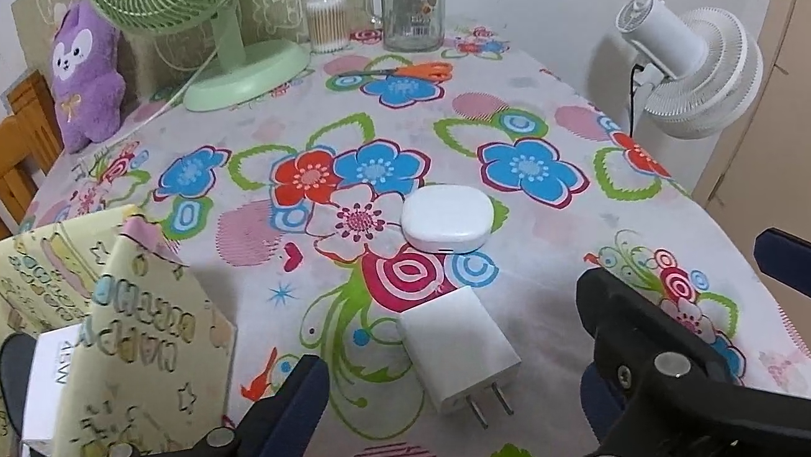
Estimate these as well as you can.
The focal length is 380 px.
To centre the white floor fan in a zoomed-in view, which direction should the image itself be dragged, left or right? Left.
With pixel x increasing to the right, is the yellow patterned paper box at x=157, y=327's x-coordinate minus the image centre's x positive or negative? Negative.
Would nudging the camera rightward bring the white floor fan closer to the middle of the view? Yes.
